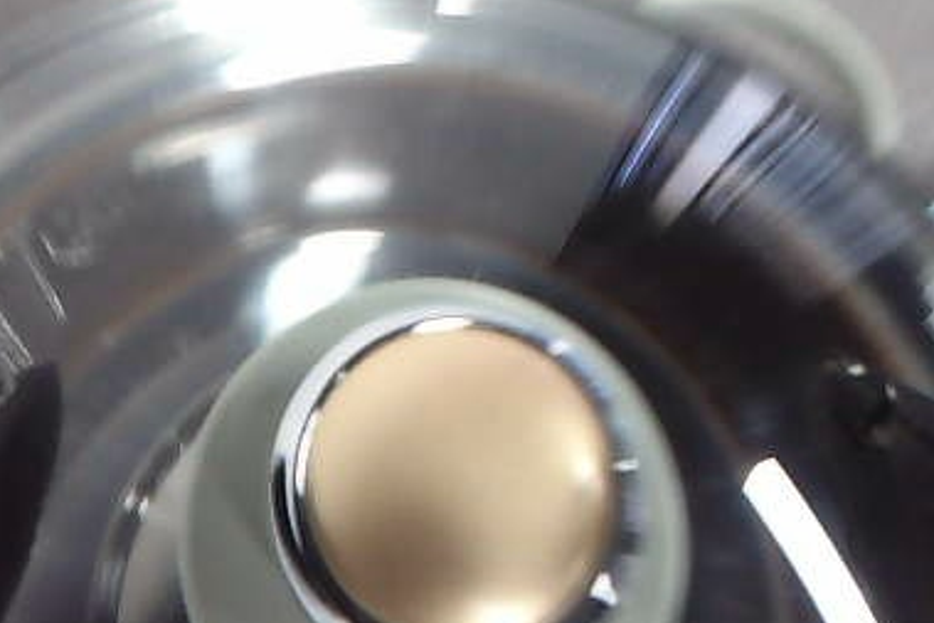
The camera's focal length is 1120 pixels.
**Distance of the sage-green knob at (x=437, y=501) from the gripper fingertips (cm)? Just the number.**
1.6

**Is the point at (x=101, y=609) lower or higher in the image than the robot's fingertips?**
lower

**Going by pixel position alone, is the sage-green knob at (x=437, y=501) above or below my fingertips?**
below

